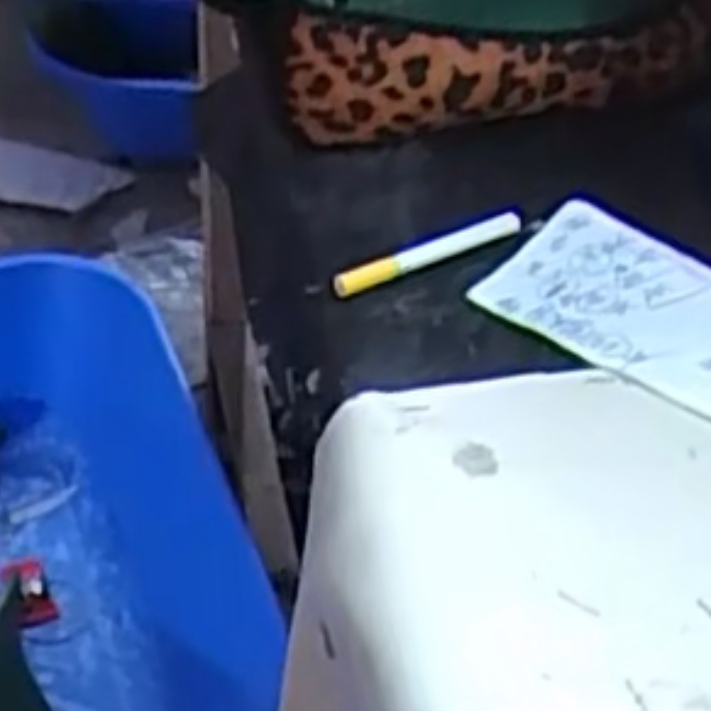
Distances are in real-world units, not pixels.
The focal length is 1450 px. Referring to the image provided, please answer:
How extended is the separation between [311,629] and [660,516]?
12.3 centimetres

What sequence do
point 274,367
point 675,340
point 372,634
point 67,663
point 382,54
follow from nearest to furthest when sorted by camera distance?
point 372,634 → point 675,340 → point 382,54 → point 274,367 → point 67,663

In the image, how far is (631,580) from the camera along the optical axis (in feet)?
1.466

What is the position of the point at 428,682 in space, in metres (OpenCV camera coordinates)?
(0.021, 0.096, 0.421)

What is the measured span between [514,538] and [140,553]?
88.1 cm

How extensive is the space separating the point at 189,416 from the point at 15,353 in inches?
7.34

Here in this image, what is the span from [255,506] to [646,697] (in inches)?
33.23

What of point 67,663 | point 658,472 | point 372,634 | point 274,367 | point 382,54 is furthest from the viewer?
point 67,663

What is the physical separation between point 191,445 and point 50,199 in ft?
1.770

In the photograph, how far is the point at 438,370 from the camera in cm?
51.1

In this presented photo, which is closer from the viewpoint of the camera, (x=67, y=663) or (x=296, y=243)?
(x=296, y=243)

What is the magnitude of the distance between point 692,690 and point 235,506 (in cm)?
86.4

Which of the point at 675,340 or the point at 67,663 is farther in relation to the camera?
the point at 67,663

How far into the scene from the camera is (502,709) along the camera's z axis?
41.2cm

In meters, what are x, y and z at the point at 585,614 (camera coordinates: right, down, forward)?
(0.069, 0.078, 0.435)

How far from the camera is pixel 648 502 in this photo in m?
0.475

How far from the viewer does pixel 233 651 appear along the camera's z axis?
3.906ft

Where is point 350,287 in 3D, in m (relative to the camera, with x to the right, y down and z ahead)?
(-0.002, -0.025, 0.542)

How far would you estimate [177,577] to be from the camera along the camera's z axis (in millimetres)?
1270

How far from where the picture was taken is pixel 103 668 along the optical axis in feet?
4.098

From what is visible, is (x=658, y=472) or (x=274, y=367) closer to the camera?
(x=658, y=472)

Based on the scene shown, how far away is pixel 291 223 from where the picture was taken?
598mm

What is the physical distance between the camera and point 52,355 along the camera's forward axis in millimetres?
1355
